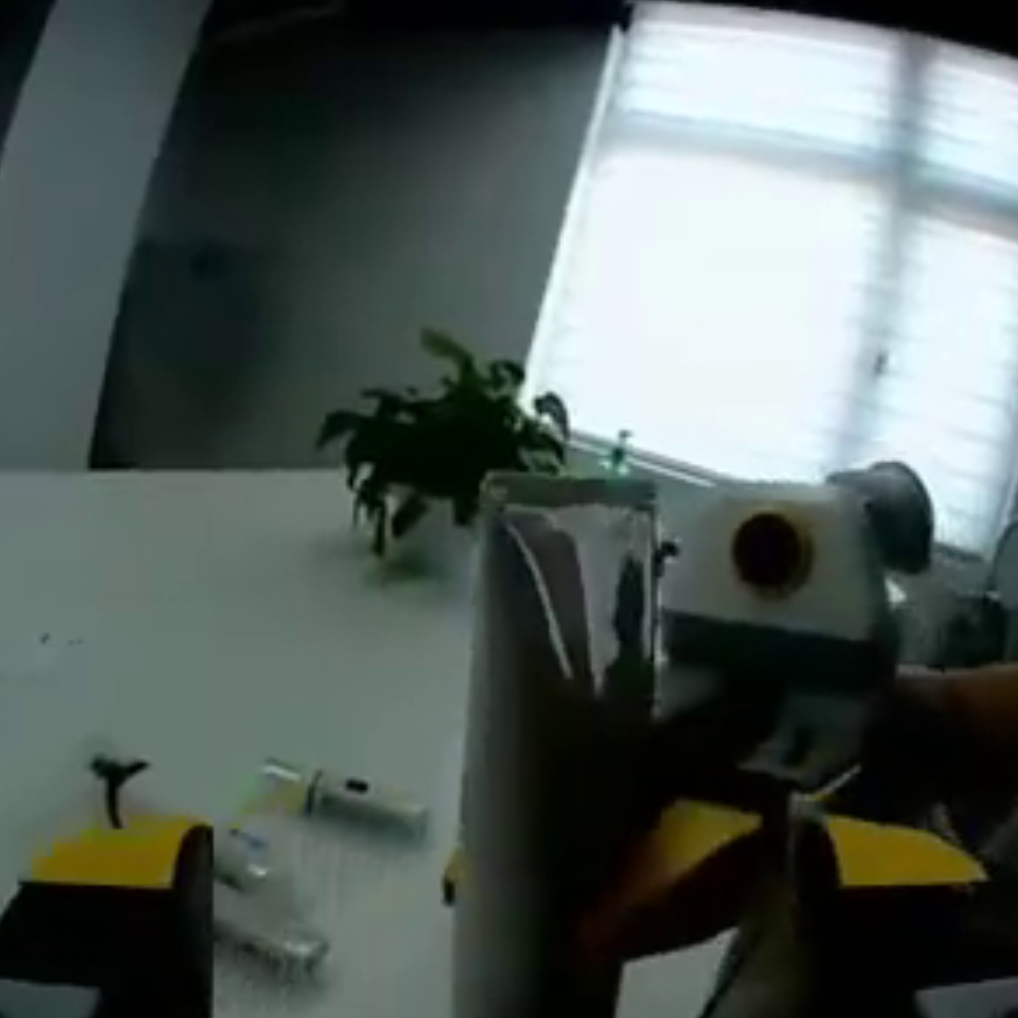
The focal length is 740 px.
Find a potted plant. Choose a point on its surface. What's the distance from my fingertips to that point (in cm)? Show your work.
Where the fingertips would meet: at (493, 778), depth ~ 12.4 cm
Potted plant: at (418, 449), depth ~ 106.2 cm
Forward = object depth - fingertip depth = 106.2 - 12.4 = 93.8 cm
Right of the fingertips ~ -12.7 cm
Down from the fingertips ~ -11.3 cm
Straight-line distance = sqrt(forward**2 + right**2 + down**2) = sqrt(93.8**2 + (-12.7)**2 + (-11.3)**2) = 95.3 cm
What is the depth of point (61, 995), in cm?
5.5
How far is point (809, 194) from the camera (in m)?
2.288
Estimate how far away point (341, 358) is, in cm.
306.5
